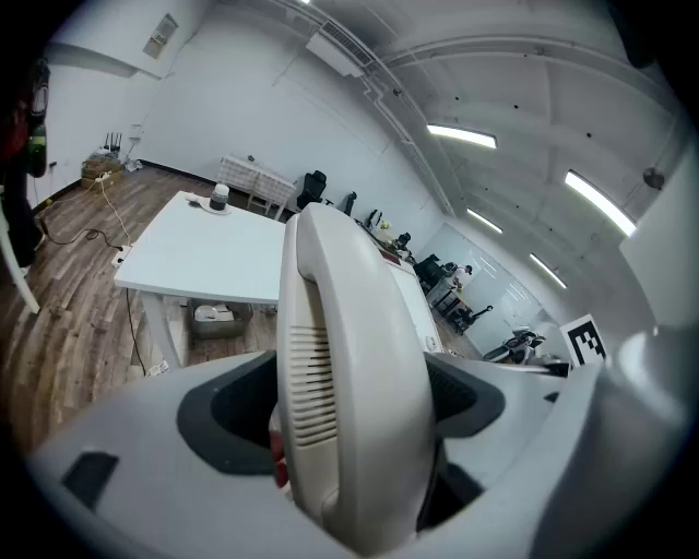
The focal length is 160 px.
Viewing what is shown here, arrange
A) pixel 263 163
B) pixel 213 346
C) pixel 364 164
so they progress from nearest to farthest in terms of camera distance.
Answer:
1. pixel 213 346
2. pixel 263 163
3. pixel 364 164

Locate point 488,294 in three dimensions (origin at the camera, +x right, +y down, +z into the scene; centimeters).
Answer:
(428.3, 55.3, 417.1)

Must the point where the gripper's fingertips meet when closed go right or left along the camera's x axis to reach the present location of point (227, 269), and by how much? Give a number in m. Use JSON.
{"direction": "left", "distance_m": 0.381}

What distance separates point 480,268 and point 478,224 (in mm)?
1599

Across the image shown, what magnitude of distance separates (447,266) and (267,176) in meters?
4.52

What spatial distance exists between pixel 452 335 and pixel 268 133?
5.95 meters

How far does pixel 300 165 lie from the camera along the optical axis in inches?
109.19

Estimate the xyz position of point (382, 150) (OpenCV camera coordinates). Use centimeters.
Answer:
(77.0, -292.8, 322.5)

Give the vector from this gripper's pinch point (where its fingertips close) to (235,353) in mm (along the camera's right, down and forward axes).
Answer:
(-729, 434, 754)

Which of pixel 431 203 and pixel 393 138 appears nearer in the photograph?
pixel 393 138

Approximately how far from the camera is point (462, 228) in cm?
512.7

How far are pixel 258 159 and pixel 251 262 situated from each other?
3.00 m

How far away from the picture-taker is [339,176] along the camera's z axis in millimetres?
3259

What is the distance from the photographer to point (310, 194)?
2951mm

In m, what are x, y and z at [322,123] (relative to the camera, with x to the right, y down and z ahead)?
(-0.498, -2.844, 2.393)

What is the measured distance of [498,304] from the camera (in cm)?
391.8

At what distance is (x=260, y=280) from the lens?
49.6 cm

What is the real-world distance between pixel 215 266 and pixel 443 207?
6997mm

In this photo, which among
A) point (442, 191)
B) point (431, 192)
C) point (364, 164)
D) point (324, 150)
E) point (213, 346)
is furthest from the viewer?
point (431, 192)

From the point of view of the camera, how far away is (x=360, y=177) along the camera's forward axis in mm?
3482

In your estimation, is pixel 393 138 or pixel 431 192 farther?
pixel 431 192

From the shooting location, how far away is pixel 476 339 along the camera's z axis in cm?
411.3

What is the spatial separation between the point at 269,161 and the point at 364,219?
8.821ft

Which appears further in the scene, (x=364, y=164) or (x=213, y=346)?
(x=364, y=164)

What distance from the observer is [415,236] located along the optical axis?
5.85 meters

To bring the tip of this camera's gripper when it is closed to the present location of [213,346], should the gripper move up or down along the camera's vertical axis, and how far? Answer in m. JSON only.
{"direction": "down", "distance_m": 0.381}

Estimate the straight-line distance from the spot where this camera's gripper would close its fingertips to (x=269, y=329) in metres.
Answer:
1.27
